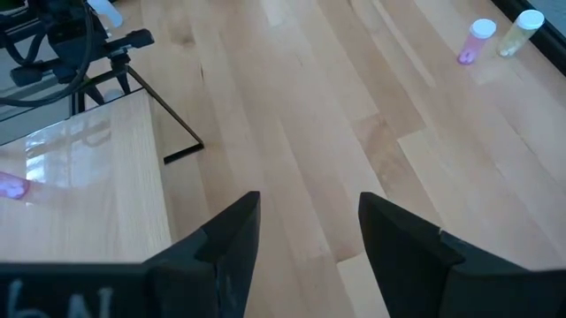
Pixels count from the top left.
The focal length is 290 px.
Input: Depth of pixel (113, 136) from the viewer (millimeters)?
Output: 303 millimeters.
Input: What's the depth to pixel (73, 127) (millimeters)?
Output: 319 millimeters.
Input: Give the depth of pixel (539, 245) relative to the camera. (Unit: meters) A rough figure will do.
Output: 0.32 meters.
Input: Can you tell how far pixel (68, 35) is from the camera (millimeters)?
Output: 321 millimeters.
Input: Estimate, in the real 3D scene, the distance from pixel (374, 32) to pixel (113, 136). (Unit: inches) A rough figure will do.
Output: 16 inches.
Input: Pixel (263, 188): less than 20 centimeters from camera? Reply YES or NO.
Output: NO.
